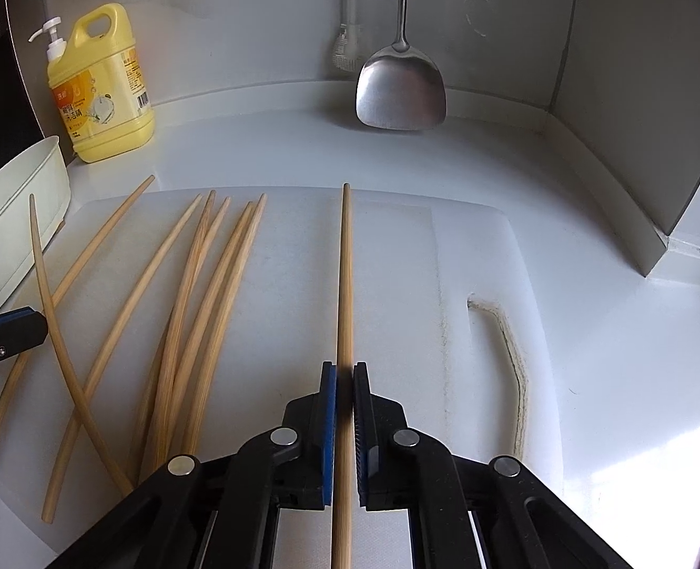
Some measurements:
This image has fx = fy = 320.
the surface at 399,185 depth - 25.1 centimetres.
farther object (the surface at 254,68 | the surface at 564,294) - The surface at 254,68.
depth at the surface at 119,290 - 16.9 centimetres.
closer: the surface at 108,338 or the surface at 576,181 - The surface at 108,338.
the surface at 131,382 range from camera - 13.1 centimetres.
